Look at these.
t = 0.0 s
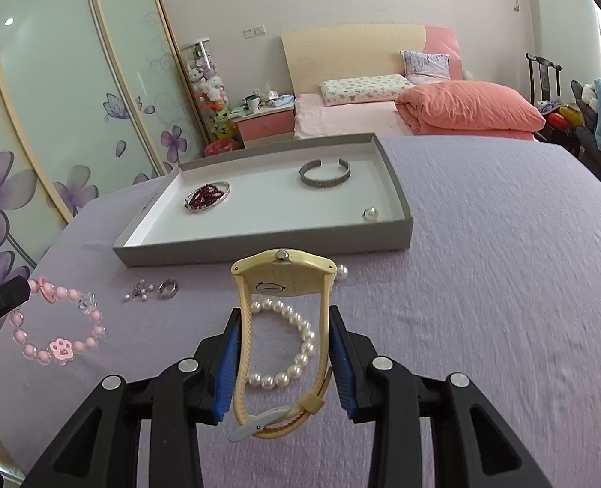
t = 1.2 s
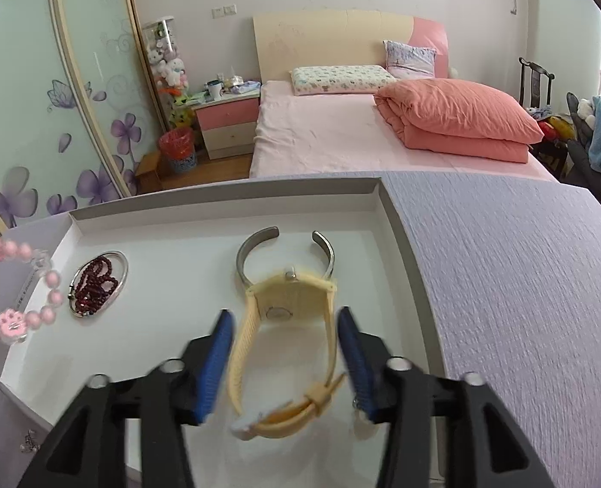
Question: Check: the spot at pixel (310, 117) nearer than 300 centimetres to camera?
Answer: Yes

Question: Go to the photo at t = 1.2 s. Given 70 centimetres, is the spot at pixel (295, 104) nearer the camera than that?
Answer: No

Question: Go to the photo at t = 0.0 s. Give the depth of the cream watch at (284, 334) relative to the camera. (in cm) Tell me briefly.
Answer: About 18.6 centimetres from the camera.

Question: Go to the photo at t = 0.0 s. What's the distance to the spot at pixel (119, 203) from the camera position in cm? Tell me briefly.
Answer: 43.7 centimetres.

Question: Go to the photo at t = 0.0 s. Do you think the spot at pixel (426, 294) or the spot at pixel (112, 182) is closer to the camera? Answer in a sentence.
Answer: Pretty sure it's the spot at pixel (426, 294).

